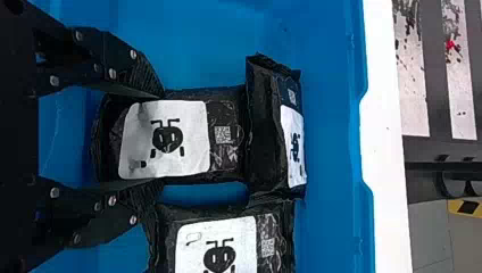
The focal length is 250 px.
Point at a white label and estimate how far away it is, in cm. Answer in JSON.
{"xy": [166, 146], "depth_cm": 17.4}
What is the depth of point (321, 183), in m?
0.23
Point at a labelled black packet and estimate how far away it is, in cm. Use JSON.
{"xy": [222, 145], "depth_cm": 19.1}
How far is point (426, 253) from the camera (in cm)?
158.6
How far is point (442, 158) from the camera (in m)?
1.79
